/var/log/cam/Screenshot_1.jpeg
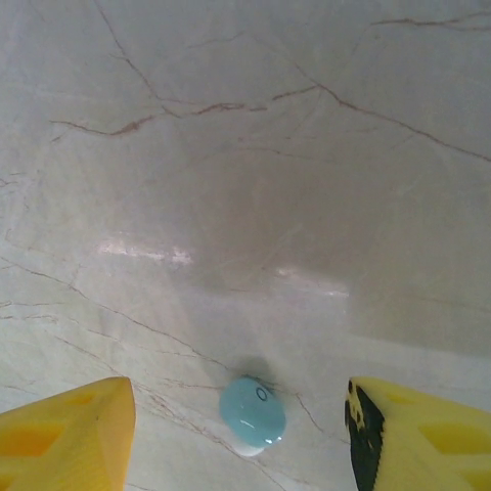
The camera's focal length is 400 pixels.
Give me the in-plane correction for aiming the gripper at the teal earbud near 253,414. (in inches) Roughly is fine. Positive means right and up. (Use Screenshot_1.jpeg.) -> [0, -1]
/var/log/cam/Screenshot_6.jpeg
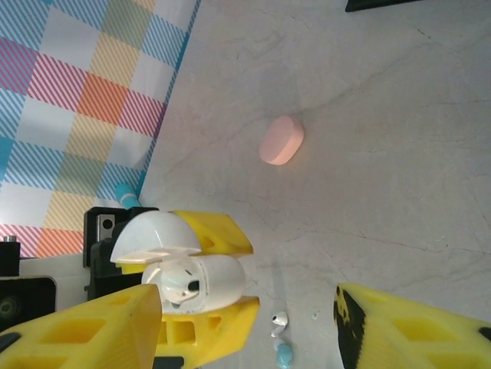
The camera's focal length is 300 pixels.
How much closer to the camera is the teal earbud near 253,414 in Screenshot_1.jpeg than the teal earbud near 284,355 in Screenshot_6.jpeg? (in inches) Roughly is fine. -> 7
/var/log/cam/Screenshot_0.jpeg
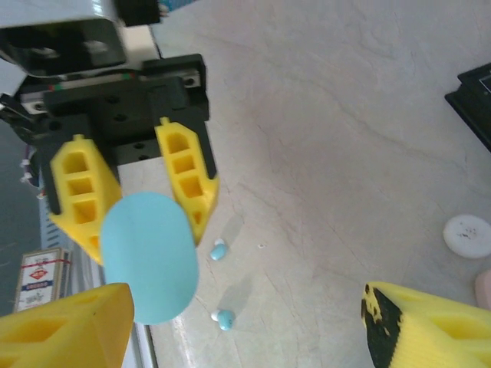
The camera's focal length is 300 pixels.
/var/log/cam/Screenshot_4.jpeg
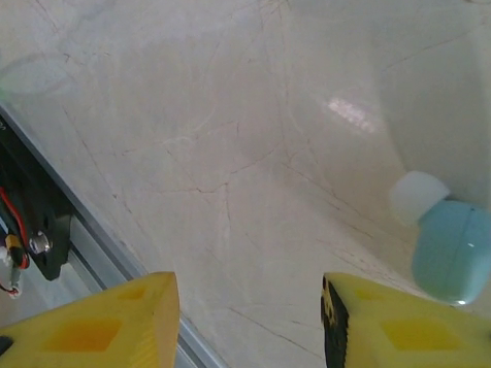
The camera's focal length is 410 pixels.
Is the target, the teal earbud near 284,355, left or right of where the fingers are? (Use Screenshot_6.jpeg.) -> right
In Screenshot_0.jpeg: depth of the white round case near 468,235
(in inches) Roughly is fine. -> 13
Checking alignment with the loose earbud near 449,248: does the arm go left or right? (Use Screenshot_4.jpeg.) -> right
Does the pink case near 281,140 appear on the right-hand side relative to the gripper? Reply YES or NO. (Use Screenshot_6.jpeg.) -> YES.
